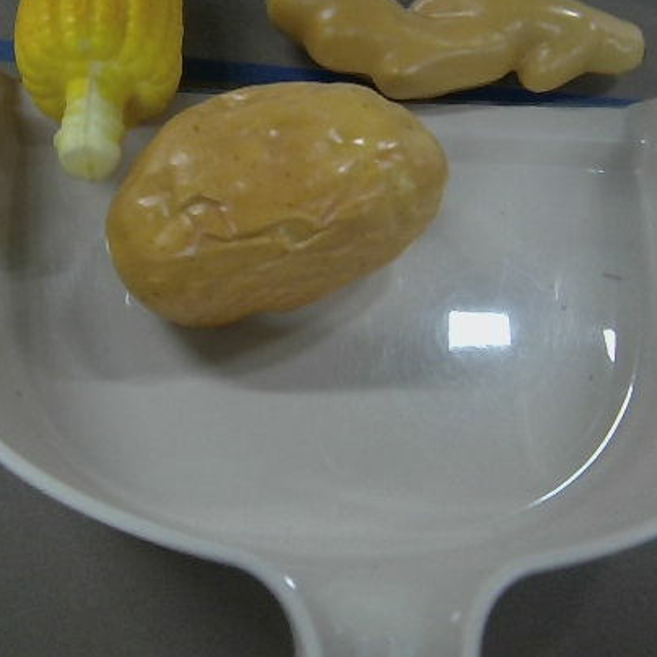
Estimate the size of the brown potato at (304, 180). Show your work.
Physical size ≈ 9.1 cm
Edge pixels: (116, 264), (425, 127)
Size in pixels = √((425 − 116)² + (264 − 127)²) = 338 px
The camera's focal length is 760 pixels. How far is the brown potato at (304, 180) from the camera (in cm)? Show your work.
Distance from the camera = focal length × physical size / size in pixels = 760 × 9.1 / 338 = 20.5 cm
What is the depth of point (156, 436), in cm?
21.2
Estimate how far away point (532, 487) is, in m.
0.208
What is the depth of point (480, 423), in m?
0.216
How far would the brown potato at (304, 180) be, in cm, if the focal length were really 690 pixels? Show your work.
Distance from the camera = focal length × physical size / size in pixels = 690 × 9.1 / 338 = 18.6 cm
